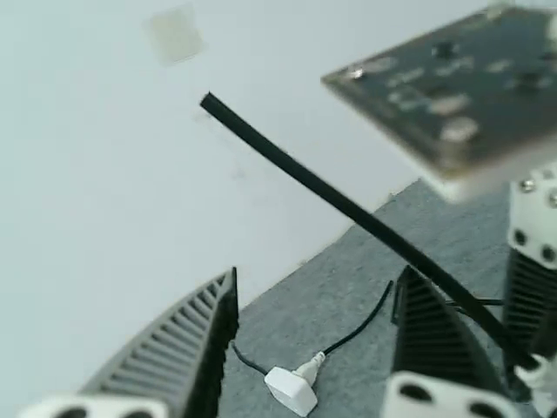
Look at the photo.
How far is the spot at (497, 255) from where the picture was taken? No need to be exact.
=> 42 centimetres.
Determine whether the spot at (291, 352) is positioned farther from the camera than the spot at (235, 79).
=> No.
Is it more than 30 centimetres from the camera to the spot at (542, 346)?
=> No.
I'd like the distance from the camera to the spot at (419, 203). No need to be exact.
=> 58 centimetres.
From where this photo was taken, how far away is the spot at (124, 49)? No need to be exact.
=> 45 centimetres.
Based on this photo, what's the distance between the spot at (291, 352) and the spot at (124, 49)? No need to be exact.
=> 39 centimetres.
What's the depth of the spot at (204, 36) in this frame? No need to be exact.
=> 49 centimetres.
